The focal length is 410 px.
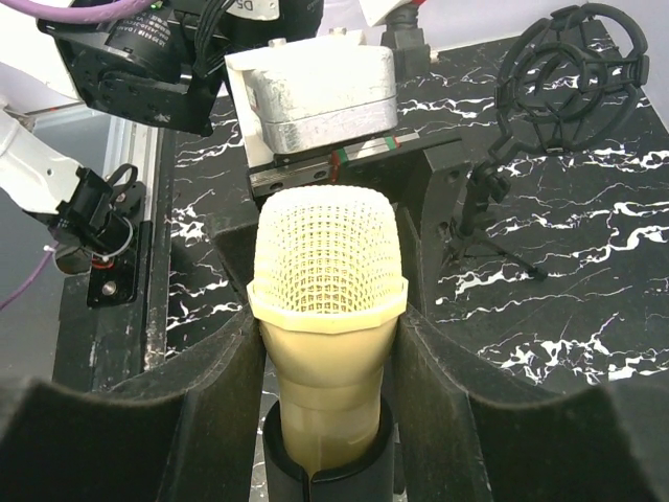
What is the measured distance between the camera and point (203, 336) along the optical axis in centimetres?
52.3

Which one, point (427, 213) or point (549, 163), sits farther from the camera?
point (549, 163)

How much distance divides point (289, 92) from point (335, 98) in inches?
0.54

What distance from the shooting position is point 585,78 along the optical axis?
26.0cm

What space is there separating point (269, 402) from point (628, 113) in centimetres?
43.2

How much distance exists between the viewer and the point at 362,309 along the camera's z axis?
11.4cm

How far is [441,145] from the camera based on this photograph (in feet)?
0.599

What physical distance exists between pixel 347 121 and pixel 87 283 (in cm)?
58.5

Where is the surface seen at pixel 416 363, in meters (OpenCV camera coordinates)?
(0.020, 0.026, 0.099)

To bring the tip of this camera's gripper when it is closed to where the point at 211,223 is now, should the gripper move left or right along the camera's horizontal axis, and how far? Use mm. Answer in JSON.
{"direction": "left", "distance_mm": 46}

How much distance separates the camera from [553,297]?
1.577 ft

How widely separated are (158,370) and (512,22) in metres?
0.808

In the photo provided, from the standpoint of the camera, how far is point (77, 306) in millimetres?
567

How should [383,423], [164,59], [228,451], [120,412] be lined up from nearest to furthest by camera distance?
[120,412] < [228,451] < [383,423] < [164,59]

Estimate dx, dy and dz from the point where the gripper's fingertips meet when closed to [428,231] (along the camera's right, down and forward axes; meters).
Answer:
(0.048, -0.031, 0.055)

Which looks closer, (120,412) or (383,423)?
(120,412)

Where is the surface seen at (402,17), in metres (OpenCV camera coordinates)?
(0.021, -0.074, 0.127)

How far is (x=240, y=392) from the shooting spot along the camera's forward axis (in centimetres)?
9.8

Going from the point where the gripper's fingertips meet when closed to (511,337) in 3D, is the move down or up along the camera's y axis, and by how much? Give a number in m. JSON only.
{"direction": "down", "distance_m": 0.075}

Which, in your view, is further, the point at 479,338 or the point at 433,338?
the point at 479,338

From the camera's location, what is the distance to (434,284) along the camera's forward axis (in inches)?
8.73

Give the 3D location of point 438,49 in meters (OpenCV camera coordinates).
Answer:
(0.171, -0.339, 0.672)

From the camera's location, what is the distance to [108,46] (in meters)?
0.203

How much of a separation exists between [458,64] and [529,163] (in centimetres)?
21.3

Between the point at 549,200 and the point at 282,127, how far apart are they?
507mm

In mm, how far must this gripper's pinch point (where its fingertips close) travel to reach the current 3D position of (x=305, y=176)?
62

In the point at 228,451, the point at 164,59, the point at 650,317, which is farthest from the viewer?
the point at 650,317
